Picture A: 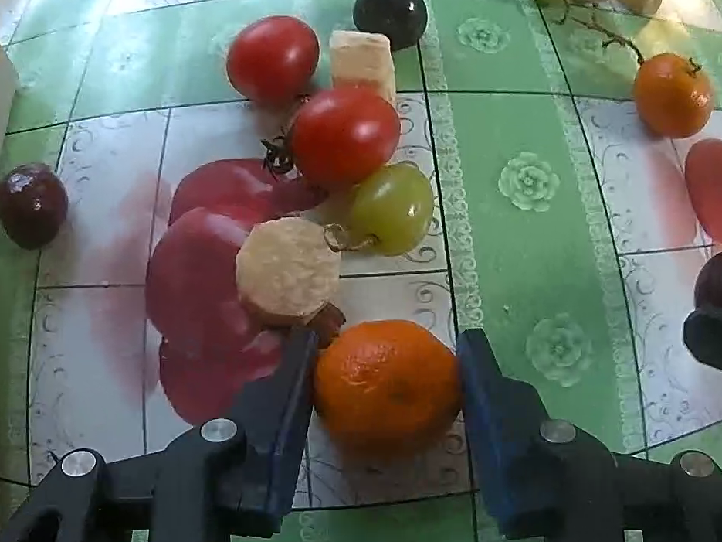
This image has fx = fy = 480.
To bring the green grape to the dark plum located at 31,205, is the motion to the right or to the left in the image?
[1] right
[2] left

2

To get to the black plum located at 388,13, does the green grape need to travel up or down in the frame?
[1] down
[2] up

2

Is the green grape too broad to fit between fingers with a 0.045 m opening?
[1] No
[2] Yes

1

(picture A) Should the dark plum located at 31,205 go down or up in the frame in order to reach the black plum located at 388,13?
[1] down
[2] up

2

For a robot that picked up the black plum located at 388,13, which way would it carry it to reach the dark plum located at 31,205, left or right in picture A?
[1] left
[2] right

1

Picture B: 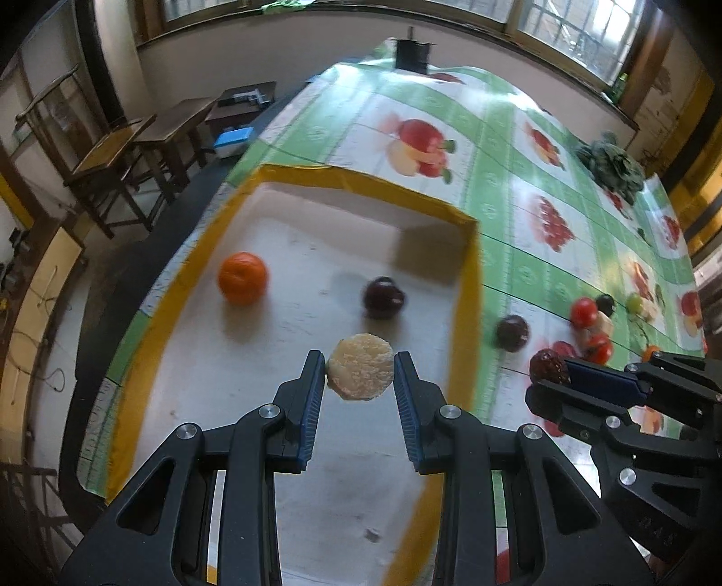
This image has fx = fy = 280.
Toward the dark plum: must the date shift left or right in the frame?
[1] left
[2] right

1

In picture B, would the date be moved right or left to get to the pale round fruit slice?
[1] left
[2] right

1

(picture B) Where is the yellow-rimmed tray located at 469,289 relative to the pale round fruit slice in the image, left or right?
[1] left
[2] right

2

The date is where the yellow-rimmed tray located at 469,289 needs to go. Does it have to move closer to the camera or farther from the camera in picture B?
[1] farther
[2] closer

2

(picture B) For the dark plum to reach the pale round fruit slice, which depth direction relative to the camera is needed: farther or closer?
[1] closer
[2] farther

1

